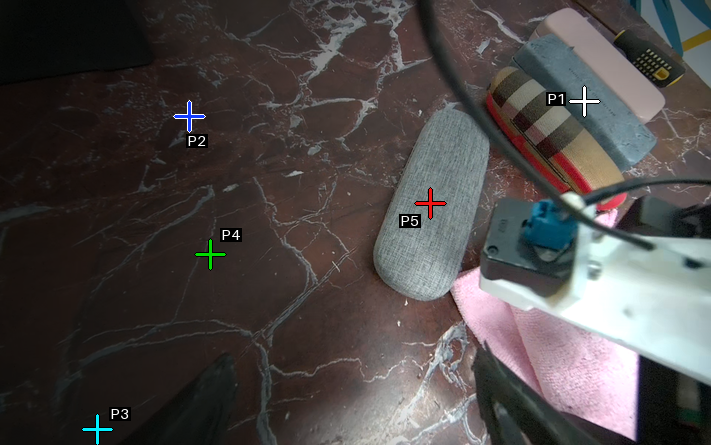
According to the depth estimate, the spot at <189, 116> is 21 centimetres from the camera.
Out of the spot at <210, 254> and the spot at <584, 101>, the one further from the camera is the spot at <584, 101>.
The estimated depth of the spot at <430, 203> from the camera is 18 centimetres.
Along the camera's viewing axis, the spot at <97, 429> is 14 centimetres out.
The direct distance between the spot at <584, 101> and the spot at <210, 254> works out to 38 centimetres.
